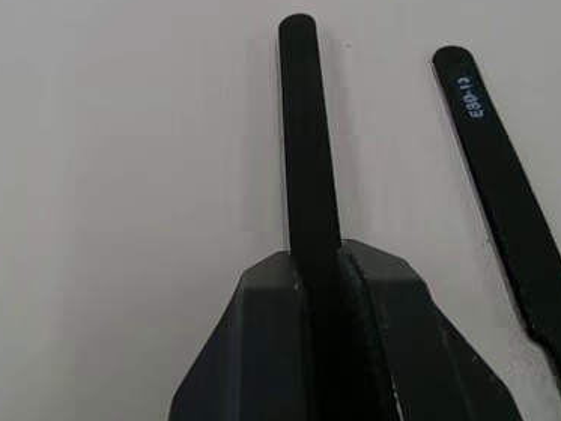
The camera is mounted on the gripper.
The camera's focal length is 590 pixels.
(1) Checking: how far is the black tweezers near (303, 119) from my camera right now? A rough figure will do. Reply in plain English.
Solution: Estimated at 121 mm.
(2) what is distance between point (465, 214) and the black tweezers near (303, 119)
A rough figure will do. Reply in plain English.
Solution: Somewhere around 37 mm.
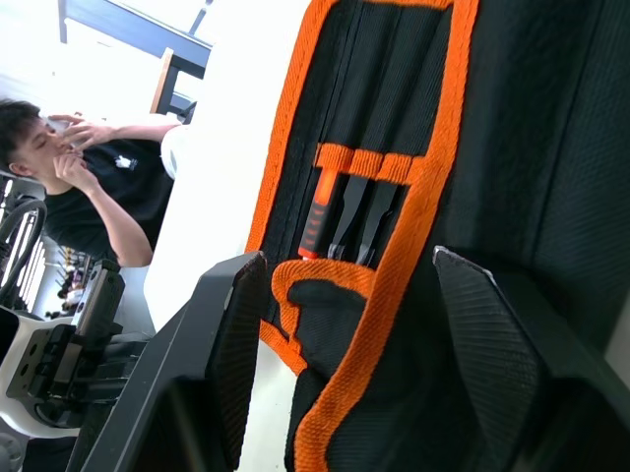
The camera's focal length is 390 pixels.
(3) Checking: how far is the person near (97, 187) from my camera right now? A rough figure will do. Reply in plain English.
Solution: Estimated at 961 mm.
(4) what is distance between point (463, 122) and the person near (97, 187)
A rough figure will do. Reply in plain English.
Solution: Somewhere around 1036 mm.
